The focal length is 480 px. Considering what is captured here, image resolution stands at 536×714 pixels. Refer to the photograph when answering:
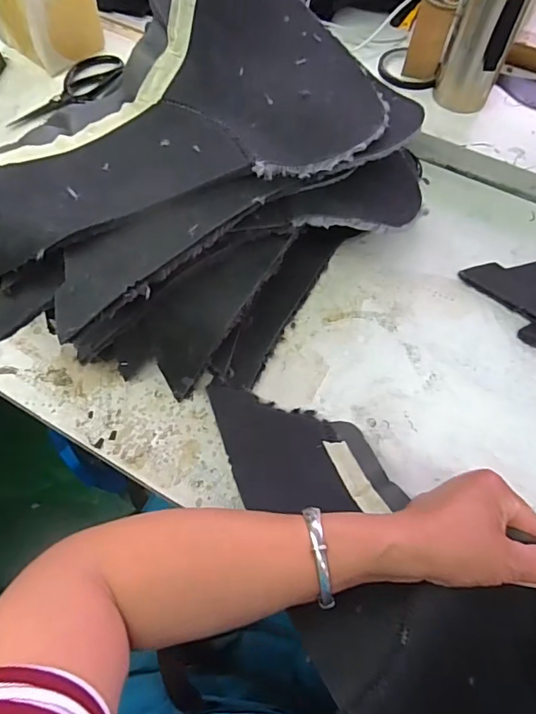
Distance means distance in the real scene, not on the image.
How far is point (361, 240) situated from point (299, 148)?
6.99 inches

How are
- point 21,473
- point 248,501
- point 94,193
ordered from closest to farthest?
point 94,193
point 248,501
point 21,473

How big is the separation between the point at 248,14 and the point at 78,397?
39.7cm

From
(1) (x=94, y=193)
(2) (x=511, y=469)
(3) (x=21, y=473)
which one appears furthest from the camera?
(3) (x=21, y=473)

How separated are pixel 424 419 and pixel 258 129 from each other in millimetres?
315

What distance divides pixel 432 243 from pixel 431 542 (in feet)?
1.263

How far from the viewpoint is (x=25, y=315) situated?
0.412 meters

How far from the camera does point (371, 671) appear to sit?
0.313 meters

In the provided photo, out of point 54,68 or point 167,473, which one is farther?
point 54,68

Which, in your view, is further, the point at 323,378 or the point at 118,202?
the point at 323,378

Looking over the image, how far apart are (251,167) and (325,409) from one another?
239 mm

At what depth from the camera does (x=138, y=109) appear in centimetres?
41.2

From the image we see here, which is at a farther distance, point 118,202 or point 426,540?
point 118,202

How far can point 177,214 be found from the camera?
0.386 m

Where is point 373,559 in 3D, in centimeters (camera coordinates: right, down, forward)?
(6.4, 12.2, 29.8)

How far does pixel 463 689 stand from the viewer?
0.354 meters

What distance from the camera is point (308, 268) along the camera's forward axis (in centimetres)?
53.3

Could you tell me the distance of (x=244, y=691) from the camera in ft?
1.420

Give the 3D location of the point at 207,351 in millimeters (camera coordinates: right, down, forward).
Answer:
(-57, -7, 451)

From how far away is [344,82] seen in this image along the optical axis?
1.427ft

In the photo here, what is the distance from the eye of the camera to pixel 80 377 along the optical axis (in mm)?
488

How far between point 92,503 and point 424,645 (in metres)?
0.966

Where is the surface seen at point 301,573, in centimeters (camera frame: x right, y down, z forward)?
(2.1, 13.2, 30.1)
